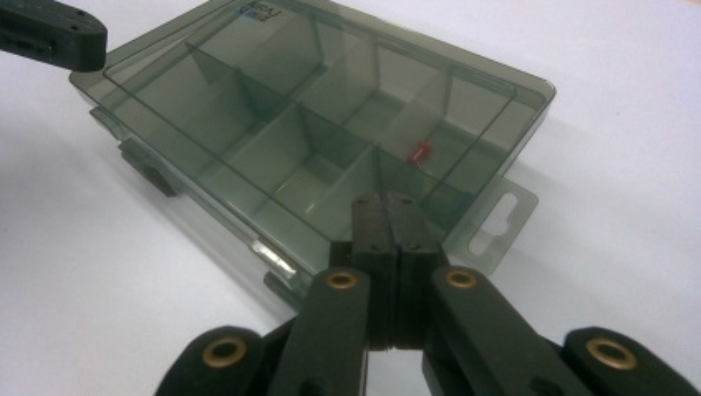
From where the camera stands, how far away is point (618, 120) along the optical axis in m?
0.21

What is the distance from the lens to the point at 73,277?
0.19 metres

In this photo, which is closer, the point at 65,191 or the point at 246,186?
the point at 246,186

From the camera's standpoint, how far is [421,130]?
19.5 centimetres

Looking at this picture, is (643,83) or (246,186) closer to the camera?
(246,186)

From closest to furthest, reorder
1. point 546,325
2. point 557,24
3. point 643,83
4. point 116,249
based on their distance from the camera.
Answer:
1. point 546,325
2. point 116,249
3. point 643,83
4. point 557,24

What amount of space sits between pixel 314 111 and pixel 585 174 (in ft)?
0.49

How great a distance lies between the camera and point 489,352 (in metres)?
0.05

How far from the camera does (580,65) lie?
0.23 meters

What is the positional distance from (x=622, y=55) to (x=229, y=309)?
0.29 metres

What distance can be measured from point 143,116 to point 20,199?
11.0 cm

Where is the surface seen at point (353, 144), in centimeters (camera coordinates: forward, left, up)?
(19.8, -0.2, 2.9)

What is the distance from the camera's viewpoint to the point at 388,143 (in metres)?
0.17

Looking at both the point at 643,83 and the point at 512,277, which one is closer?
the point at 512,277

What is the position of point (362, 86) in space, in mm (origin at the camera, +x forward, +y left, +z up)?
(216, -7, 67)

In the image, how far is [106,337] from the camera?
0.17 metres

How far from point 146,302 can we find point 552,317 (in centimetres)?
19.4

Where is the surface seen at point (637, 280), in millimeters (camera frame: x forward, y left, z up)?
(164, -131, -38)

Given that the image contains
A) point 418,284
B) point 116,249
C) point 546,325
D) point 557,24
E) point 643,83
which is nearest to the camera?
point 418,284

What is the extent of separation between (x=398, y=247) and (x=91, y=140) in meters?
0.25

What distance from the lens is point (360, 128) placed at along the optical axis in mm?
220

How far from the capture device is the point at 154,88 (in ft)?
0.70

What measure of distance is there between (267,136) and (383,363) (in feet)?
0.38
